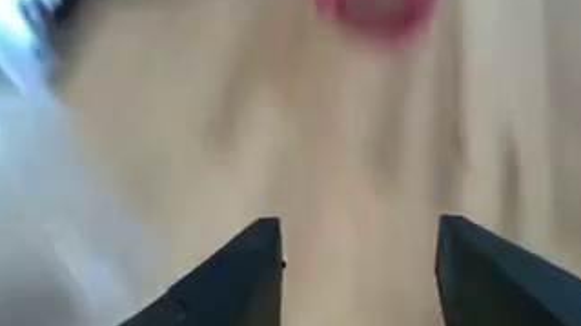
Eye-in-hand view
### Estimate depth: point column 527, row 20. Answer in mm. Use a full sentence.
From where the picture was taken, point column 527, row 20 is about 401mm away.

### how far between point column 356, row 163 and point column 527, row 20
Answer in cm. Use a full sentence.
The vector from point column 356, row 163 to point column 527, row 20 has a length of 15.6cm.

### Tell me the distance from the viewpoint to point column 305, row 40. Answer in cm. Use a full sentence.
In camera coordinates, point column 305, row 40 has a depth of 48.7cm.

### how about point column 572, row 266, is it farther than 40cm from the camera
No.

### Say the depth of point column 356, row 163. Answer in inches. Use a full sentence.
Point column 356, row 163 is at a depth of 15.2in.

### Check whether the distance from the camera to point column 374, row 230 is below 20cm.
No.

